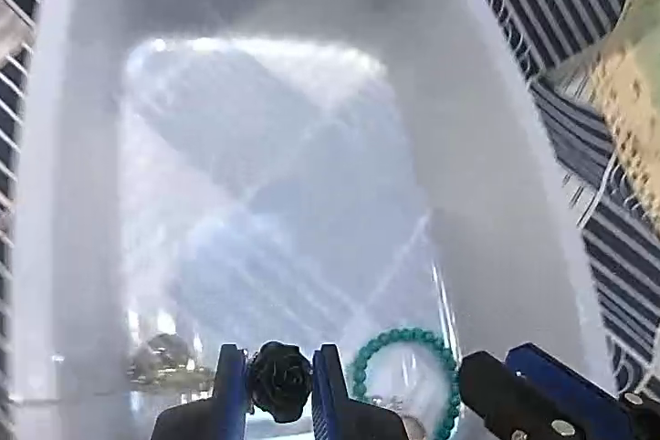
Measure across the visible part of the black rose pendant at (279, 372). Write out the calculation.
True size ≈ 1.8 cm
Endpoints: (279, 342), (279, 423)
Apparent size = 423 − 342 = 81 px
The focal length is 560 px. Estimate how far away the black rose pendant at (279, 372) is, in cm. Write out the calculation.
Distance = focal length × true size / apparent size = 560 × 1.8 / 81 = 12.4 cm
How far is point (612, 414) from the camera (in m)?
0.138
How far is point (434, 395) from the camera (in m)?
0.238
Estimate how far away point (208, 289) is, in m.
0.237
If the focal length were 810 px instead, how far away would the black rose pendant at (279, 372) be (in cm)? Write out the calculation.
Distance = focal length × true size / apparent size = 810 × 1.8 / 81 = 18.0 cm
